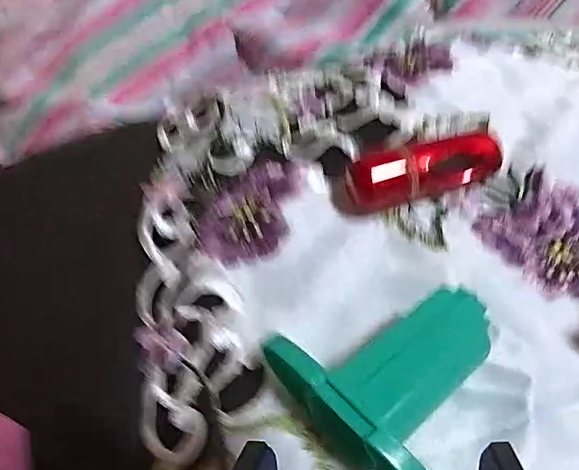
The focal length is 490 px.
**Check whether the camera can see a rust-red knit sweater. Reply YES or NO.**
NO

**Give the pixel coordinates of a flat flange.**
(380, 396)

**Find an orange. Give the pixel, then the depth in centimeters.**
no orange in this image

